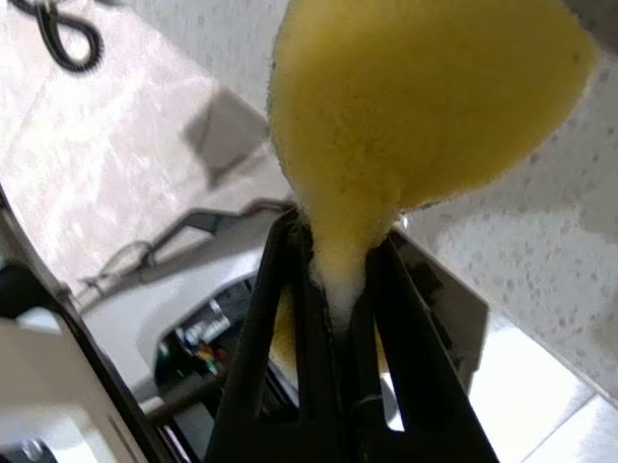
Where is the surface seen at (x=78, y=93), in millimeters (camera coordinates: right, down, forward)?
(-491, -294, 1387)

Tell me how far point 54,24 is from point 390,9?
4.779 feet

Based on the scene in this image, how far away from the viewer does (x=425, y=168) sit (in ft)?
0.349

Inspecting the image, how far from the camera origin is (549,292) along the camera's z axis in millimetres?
253

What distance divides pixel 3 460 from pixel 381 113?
368 millimetres

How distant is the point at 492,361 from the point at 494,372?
2.0cm

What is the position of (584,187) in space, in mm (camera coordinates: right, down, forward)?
(100, -16, 247)

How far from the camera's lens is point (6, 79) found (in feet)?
4.786

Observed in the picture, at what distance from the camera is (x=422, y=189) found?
0.354 feet

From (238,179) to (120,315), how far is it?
34.0cm

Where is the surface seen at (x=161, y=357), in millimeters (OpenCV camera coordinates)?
(-246, 210, 1082)

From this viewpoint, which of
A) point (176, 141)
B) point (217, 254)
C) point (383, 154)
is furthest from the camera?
point (176, 141)

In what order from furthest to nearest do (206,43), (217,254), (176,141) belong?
(176,141)
(217,254)
(206,43)

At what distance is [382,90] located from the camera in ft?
0.338

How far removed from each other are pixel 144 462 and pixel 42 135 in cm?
121.5

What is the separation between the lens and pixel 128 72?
1.340 metres

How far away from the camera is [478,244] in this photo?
262 millimetres

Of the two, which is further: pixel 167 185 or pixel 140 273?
pixel 167 185

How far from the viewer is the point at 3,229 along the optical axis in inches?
15.34

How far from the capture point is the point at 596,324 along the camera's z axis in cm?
24.8

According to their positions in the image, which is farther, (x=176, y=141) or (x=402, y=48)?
(x=176, y=141)

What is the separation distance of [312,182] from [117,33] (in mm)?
1367

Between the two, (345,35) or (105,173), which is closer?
(345,35)
